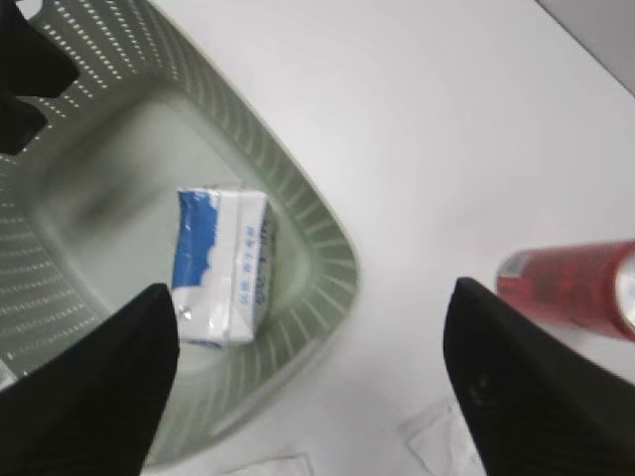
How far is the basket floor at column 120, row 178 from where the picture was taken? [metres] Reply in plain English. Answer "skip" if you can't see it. From the viewpoint of this photo, the basket floor at column 120, row 178 is 0.365 metres away.
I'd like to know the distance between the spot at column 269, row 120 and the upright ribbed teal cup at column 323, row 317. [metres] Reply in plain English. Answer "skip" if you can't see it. skip
